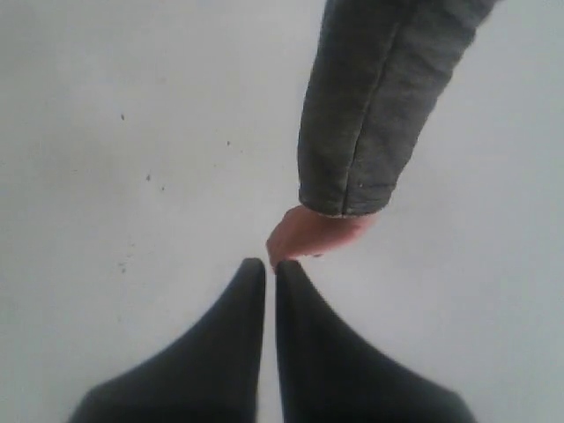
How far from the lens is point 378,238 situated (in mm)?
640

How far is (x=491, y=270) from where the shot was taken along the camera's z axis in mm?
658

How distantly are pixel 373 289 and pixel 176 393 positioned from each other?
0.626 m

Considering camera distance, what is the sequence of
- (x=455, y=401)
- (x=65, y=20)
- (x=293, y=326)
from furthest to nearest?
(x=65, y=20) → (x=293, y=326) → (x=455, y=401)

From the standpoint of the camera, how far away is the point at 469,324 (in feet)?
2.195

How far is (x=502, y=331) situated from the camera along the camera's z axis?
67.4 cm

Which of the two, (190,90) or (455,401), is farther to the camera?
(190,90)

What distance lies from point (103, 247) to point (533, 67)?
0.674 m

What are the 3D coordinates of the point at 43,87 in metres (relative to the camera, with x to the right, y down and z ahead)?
(-0.335, -0.148, 0.621)

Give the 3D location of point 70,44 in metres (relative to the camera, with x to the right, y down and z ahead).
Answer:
(-0.295, -0.208, 0.618)

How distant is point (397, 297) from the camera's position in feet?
2.148

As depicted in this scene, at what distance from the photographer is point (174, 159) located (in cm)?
65.3

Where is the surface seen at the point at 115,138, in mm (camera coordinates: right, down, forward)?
(-242, -78, 642)

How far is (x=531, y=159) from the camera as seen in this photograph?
636 mm

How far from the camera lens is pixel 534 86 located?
0.620 m

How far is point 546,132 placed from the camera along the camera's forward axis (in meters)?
0.632

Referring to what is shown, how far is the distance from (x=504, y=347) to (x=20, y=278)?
742 mm

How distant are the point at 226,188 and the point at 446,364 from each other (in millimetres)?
435

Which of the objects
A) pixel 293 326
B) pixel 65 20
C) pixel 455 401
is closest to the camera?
pixel 455 401

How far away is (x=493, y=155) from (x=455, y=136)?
0.213 feet

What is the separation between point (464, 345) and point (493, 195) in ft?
0.775

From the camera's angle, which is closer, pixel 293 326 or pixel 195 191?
pixel 293 326
